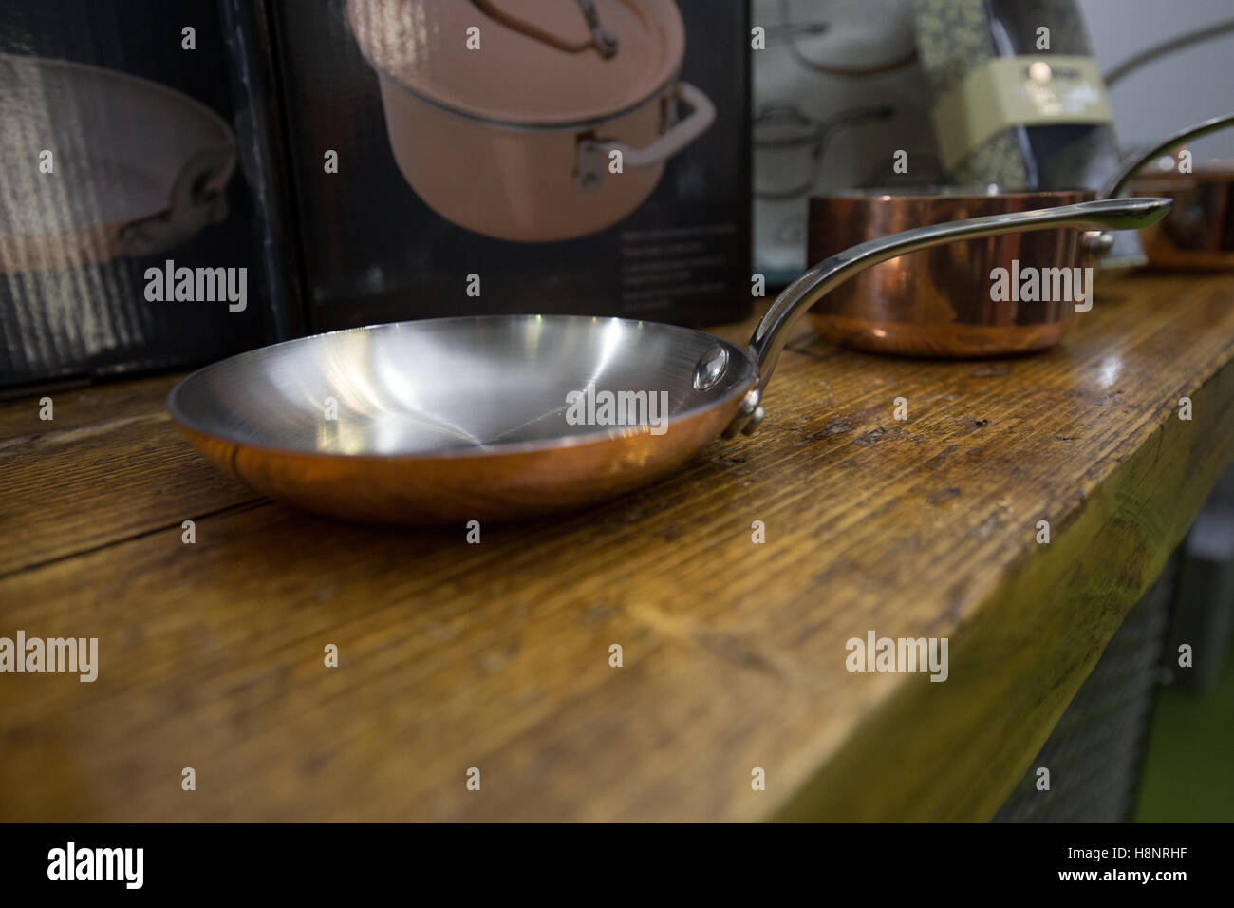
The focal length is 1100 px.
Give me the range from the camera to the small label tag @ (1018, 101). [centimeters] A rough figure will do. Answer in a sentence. Along the camera's viewing axis, the small label tag @ (1018, 101) is 63 centimeters out.
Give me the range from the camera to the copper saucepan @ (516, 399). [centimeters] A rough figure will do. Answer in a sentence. Along the camera's viewing axis, the copper saucepan @ (516, 399) is 42 centimeters out.
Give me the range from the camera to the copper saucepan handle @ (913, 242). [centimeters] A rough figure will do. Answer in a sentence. Along the camera's viewing axis, the copper saucepan handle @ (913, 242) is 39 centimeters out.
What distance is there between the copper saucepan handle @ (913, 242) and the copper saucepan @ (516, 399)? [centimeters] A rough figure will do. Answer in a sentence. In the real scene, the copper saucepan handle @ (913, 242) and the copper saucepan @ (516, 399) are separated by 16 centimeters, point to point.
